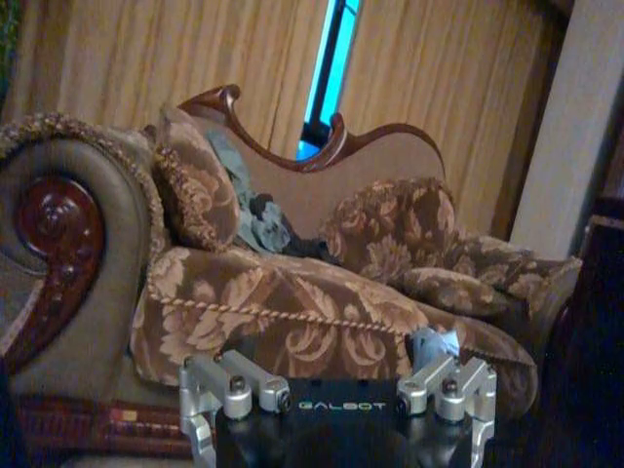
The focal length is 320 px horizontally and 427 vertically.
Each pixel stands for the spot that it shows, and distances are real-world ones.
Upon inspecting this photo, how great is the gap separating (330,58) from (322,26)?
0.22 metres

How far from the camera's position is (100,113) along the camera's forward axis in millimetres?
1840

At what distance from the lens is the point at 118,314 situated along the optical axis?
708 millimetres

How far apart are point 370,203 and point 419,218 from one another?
304 mm

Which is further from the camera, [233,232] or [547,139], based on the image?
[547,139]

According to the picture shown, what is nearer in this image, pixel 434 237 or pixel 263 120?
pixel 434 237

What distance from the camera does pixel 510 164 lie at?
3068mm

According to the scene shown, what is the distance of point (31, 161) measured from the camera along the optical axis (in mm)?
607

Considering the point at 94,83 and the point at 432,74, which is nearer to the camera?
the point at 94,83

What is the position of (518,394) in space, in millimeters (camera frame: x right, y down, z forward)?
(693, 409, 1082)

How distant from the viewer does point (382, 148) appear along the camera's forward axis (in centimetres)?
191.9

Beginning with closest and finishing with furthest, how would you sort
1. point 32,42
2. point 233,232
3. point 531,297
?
1. point 233,232
2. point 531,297
3. point 32,42

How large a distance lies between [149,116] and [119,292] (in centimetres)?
148.2

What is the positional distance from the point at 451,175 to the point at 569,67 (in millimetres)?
992

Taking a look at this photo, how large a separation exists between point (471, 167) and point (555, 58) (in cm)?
114.8

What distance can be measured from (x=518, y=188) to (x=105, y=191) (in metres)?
3.49

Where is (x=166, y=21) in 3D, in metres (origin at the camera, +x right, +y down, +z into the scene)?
(-0.906, -0.965, 1.894)

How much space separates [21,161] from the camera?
0.60 meters

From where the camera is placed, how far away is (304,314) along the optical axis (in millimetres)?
802

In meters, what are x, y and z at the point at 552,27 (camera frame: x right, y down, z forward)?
(2.209, -1.465, 2.961)

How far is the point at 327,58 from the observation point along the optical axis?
7.769 ft

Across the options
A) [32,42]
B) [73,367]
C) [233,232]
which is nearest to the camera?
[73,367]

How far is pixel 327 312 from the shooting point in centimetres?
83.0
